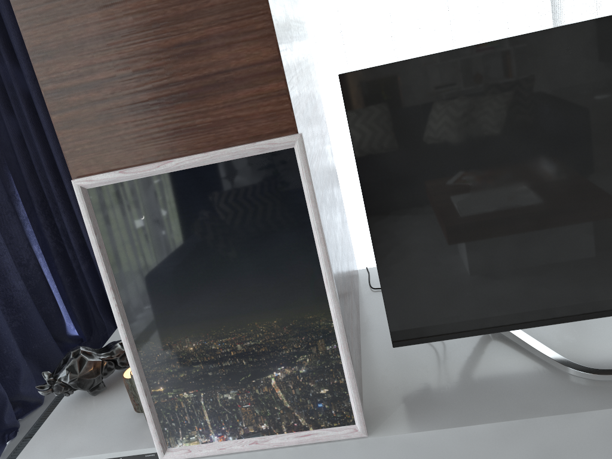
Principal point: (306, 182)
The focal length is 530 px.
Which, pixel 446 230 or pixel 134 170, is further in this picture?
pixel 446 230

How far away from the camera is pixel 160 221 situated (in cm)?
113

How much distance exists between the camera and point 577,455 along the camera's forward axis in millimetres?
1155

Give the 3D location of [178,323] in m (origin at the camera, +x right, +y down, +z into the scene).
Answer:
(-0.28, 0.31, 1.18)

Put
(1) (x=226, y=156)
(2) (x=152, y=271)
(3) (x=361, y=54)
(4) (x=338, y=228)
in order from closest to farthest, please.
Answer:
(1) (x=226, y=156) < (2) (x=152, y=271) < (4) (x=338, y=228) < (3) (x=361, y=54)

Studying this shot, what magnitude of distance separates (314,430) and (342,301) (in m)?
0.30

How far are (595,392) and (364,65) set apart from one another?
170 cm

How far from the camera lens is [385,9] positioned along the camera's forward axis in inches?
93.6

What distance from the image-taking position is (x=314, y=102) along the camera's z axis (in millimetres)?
1523

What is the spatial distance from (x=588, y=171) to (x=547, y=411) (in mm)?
535

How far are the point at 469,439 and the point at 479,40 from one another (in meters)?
1.78

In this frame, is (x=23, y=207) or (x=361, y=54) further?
(x=23, y=207)

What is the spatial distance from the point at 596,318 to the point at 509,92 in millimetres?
707

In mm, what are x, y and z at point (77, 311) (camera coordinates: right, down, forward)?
(-1237, 696, 2856)

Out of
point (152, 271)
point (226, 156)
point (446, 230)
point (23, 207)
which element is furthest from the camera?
point (23, 207)

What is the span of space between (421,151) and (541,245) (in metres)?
0.37

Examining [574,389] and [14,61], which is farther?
[14,61]

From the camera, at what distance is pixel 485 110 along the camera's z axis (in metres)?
1.17

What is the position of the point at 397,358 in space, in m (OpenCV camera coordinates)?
(0.25, 0.48, 1.44)

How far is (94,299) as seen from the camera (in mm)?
2782

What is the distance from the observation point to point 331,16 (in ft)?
7.96

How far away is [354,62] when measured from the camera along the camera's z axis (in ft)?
8.15

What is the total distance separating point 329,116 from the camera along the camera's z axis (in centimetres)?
256
